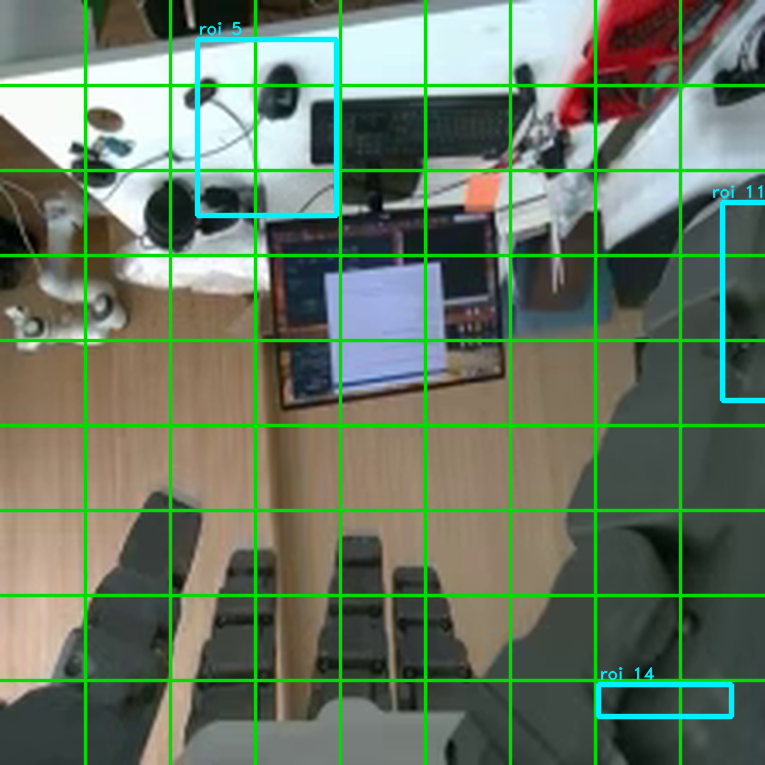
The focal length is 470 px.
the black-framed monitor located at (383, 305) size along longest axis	530 mm
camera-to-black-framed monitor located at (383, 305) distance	1088 mm
